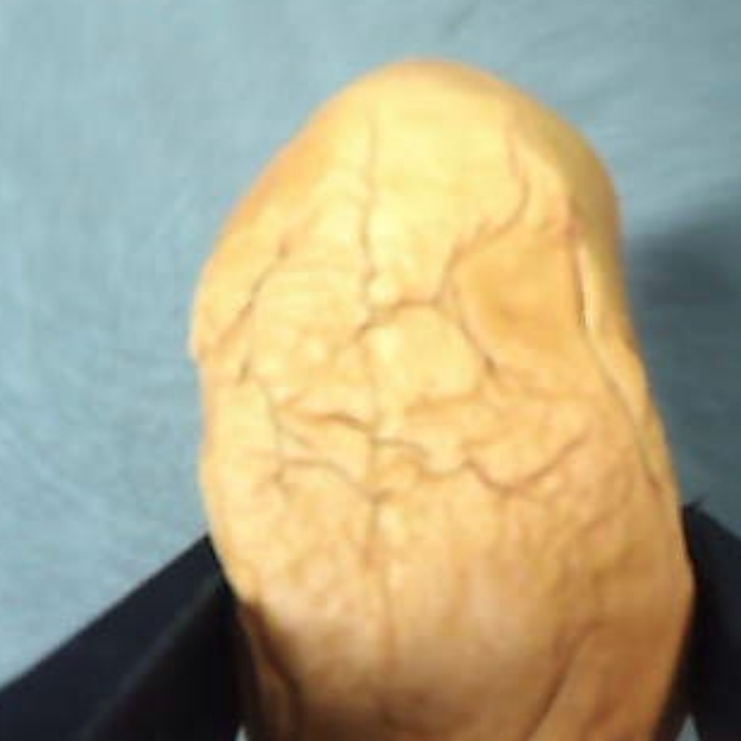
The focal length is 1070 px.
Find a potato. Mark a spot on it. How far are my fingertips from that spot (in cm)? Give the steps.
Where the fingertips would meet: pixel (469, 547), depth: about 12.3 cm
Potato: pixel (438, 481), depth: about 9.5 cm
Forward = object depth - fingertip depth = 9.5 - 12.3 = -2.8 cm
Right of the fingertips: about -0.3 cm
Down from the fingertips: about -1.2 cm
Total distance = sqrt(forward^2 + right^2 + down^2) = sqrt((-2.8)^2 + (-0.3)^2 + (-1.2)^2) = 3.1 cm
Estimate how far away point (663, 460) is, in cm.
10.2
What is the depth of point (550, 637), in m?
0.094
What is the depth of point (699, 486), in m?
0.198
